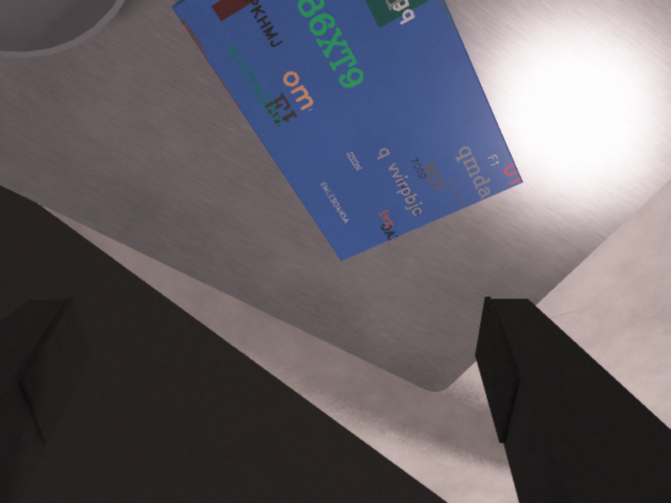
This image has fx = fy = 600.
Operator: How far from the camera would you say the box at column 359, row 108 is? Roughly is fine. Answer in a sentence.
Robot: I'd say 30cm.
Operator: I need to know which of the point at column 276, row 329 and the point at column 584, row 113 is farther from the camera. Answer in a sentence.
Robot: I'd go with the point at column 276, row 329.
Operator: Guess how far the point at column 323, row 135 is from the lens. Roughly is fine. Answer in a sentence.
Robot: I'd say 31cm.
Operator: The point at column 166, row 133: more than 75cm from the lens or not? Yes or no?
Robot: no
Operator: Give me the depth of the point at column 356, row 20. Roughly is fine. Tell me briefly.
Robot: Estimated at 28cm.
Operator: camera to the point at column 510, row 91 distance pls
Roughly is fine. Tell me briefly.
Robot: About 35cm from the camera.
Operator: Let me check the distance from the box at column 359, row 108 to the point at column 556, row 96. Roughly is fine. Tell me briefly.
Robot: approx 12cm
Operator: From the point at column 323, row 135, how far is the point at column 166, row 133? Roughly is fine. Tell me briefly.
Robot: Roughly 11cm in a straight line.
